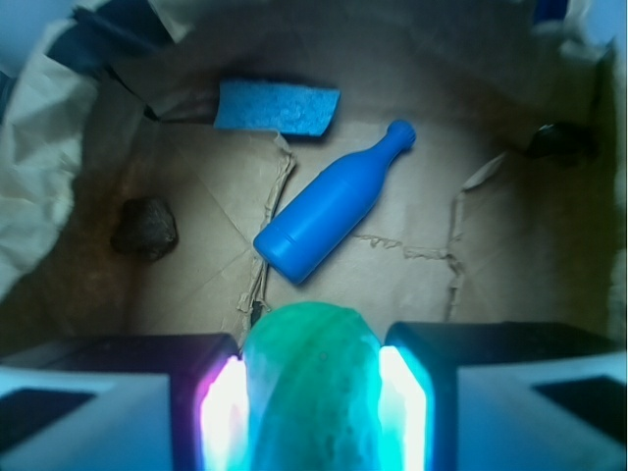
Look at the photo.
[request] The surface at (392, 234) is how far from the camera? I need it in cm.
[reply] Estimated at 19.2 centimeters.
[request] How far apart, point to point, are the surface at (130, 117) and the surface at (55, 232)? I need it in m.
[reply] Close to 0.121 meters.
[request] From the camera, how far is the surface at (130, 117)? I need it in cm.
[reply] Depth: 19.7 centimeters.
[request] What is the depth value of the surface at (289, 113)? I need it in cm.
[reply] Maybe 18.7 centimeters.
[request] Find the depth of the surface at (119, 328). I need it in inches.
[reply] Approximately 7.7 inches.
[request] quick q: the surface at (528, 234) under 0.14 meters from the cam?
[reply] nope
